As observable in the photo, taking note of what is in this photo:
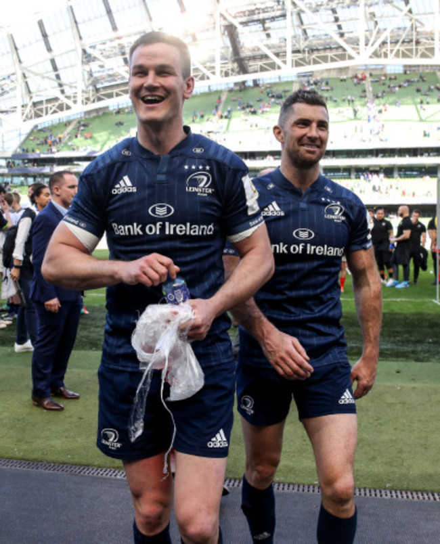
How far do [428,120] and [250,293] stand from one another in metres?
47.4

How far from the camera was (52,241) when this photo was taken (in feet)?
6.81

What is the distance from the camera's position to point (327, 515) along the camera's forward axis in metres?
2.28

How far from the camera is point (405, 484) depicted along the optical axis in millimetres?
3537

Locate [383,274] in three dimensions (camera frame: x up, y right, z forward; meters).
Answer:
(-0.06, 3.86, 14.55)

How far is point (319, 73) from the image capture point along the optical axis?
5291cm

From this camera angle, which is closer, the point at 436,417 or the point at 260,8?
the point at 436,417

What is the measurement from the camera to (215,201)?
203 cm

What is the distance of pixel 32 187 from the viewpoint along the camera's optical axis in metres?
7.20

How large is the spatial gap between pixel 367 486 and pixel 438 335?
500 cm

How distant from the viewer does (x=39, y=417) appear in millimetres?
4801

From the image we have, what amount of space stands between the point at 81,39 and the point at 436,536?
36081 mm

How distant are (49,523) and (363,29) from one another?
1265 inches

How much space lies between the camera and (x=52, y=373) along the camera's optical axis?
17.2 ft

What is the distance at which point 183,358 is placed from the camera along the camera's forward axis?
76.4 inches

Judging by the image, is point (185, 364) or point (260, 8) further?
point (260, 8)

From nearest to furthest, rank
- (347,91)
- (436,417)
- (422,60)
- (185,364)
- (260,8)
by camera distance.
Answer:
1. (185,364)
2. (436,417)
3. (422,60)
4. (260,8)
5. (347,91)

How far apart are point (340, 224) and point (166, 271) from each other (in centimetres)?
104

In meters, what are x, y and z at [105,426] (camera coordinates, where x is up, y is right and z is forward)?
(-0.53, -0.39, 2.12)

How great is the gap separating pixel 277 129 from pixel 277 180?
0.96ft

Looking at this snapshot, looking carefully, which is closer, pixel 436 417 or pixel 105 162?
pixel 105 162

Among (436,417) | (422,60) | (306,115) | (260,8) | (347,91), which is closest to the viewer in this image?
(306,115)

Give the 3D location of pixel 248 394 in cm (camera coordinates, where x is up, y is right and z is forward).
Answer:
(-51, 12, 256)
